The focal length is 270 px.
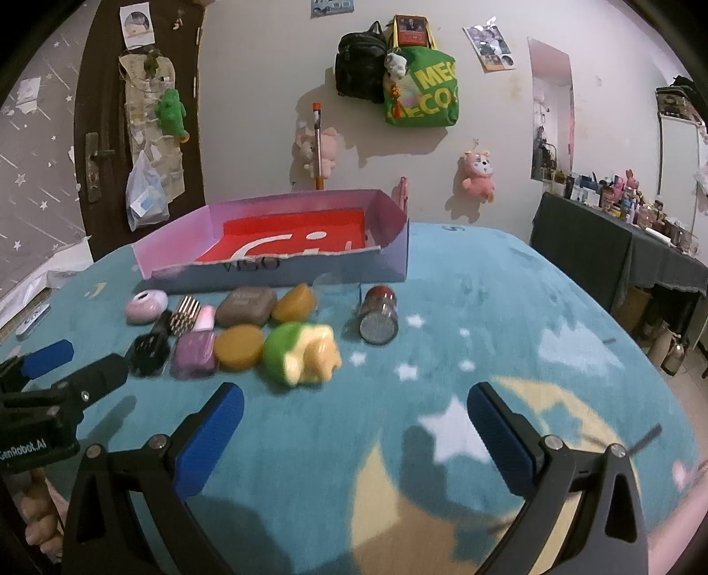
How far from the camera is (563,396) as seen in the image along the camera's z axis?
13.4cm

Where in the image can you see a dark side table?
[620, 248]

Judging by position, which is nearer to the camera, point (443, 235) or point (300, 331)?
point (300, 331)

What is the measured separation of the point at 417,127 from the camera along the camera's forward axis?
38.73 inches

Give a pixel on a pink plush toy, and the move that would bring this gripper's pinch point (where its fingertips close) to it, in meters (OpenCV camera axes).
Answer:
(479,176), offset (0.569, -0.636, 0.915)

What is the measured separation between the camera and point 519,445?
0.063 metres

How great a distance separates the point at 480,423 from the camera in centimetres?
9.3

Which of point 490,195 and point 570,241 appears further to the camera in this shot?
point 490,195

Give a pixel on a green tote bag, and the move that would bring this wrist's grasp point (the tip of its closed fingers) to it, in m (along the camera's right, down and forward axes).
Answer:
[421, 89], offset (0.262, -0.903, 0.667)

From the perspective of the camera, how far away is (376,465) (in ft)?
0.379

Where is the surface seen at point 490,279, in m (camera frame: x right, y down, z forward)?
(0.155, -0.031, 0.283)

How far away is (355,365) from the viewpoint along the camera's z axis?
0.179m

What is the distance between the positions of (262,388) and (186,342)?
0.229ft

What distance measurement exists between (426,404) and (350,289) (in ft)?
0.490

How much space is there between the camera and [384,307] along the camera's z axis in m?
0.189

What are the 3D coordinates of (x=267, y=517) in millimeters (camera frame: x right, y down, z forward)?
(-39, 94, 90)

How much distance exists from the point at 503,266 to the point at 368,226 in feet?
0.736

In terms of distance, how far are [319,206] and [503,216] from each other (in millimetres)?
1187

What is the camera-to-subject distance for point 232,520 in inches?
3.38

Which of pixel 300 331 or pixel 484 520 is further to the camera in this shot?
pixel 300 331
